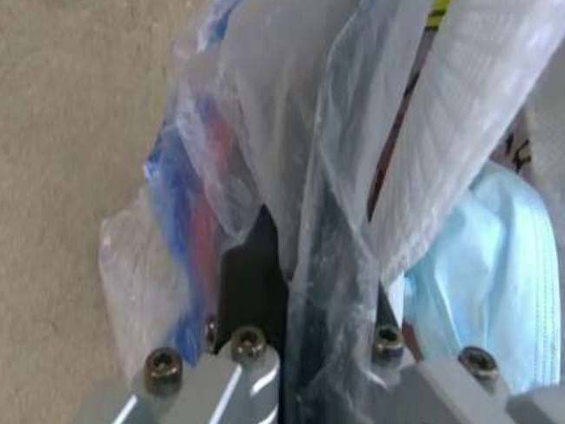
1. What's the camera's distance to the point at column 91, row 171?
37.9 cm
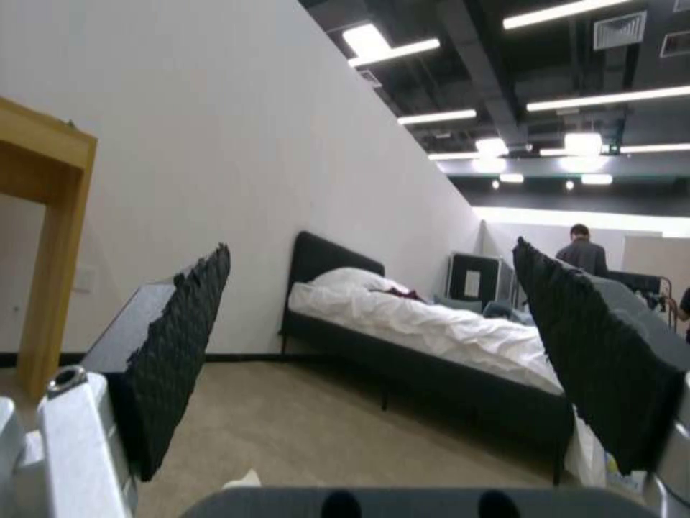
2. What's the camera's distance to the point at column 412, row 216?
462.2 cm
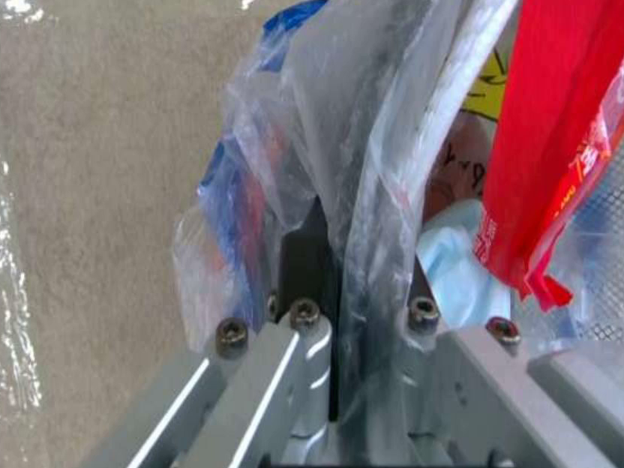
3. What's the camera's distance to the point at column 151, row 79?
41.3 cm
